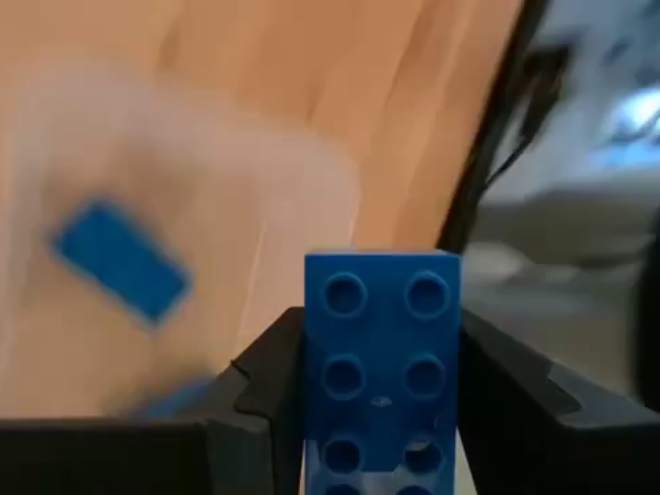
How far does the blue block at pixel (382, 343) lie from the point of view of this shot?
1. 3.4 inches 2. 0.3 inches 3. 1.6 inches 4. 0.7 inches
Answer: 1
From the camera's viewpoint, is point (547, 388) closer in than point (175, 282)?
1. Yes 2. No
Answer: 1
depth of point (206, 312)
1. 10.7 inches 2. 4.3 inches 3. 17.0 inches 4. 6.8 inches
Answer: 1
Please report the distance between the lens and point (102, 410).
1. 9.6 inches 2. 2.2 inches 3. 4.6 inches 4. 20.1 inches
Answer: 1
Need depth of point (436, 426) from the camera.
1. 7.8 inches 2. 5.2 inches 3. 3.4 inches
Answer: 3
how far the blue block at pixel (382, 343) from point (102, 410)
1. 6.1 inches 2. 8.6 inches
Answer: 2
